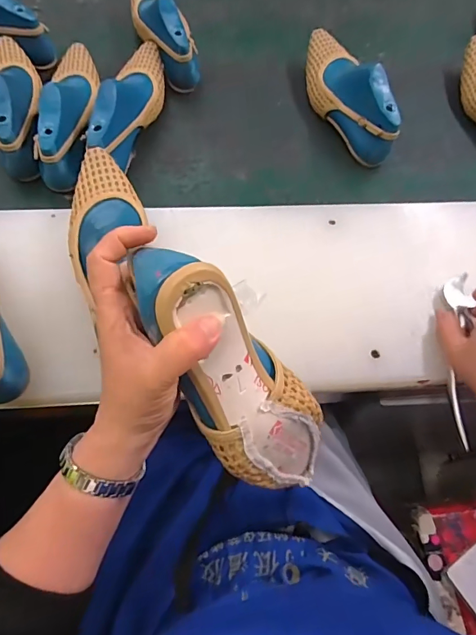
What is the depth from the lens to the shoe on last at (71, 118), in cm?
57.3
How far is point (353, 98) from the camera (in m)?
0.584
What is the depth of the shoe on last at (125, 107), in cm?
58.5
